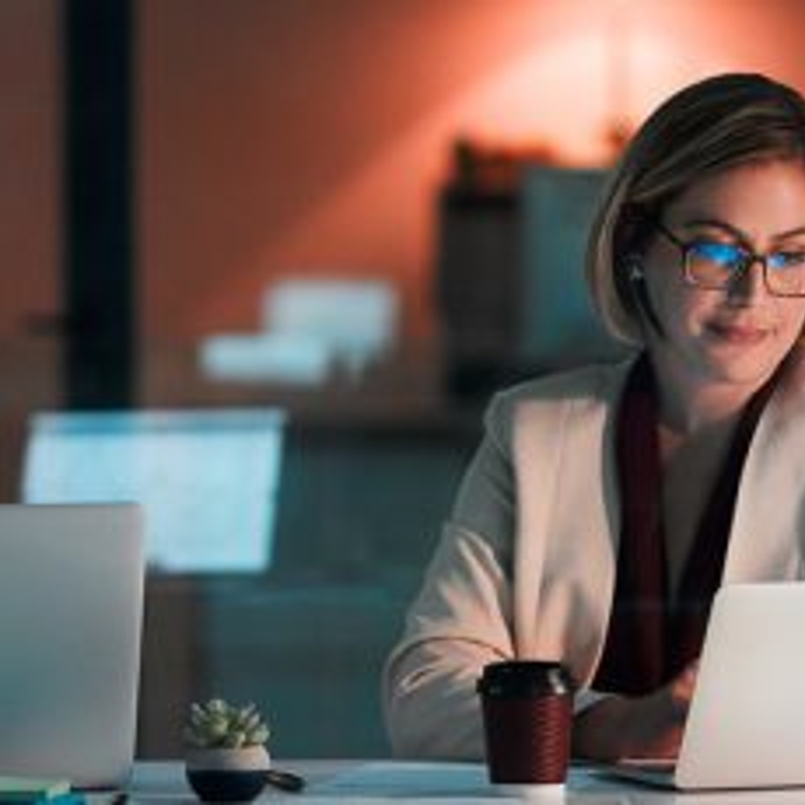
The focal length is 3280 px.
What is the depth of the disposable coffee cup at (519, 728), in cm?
322.3
